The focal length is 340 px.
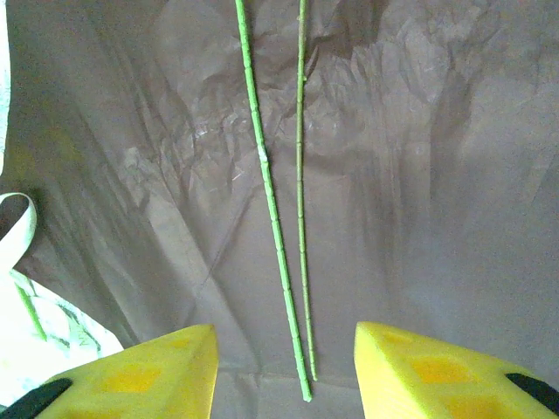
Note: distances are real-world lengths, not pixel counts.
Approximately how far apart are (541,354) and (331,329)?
0.124m

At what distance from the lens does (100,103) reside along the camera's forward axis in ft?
0.943

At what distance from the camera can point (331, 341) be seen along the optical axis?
0.248 m

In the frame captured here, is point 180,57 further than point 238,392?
No

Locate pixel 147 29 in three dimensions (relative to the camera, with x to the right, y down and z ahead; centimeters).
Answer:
(-10.1, -13.4, 25.2)

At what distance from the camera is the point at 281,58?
21.6 centimetres

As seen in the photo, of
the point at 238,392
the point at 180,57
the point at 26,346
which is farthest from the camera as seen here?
the point at 26,346

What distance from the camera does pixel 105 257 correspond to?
1.081ft

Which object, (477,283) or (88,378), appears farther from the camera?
(477,283)

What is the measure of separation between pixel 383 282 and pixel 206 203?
0.142 metres

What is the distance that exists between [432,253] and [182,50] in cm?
21.9

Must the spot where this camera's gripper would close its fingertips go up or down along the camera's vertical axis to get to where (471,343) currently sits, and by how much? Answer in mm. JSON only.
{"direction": "down", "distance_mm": 47}

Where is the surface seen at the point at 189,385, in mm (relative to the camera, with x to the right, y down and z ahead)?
(-19, 35, 68)

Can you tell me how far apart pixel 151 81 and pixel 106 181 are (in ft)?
0.339

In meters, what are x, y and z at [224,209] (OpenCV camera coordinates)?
(-0.044, 0.001, 0.260)

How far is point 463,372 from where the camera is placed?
2.61 inches

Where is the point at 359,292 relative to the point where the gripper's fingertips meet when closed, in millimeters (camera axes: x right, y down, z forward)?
(51, 21, 137)

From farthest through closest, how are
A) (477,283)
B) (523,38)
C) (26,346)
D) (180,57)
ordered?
(26,346) → (180,57) → (477,283) → (523,38)

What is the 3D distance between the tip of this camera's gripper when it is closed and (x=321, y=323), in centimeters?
16.4

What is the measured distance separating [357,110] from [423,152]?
0.046 metres

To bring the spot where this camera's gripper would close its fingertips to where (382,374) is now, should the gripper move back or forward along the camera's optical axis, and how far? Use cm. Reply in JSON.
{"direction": "back", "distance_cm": 2.2}

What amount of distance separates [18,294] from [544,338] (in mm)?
516

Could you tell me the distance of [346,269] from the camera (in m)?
0.230

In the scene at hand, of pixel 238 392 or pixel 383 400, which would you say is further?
pixel 238 392

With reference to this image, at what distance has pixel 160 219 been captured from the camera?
28.9 centimetres

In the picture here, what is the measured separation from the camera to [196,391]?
73 mm

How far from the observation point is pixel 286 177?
0.234 metres
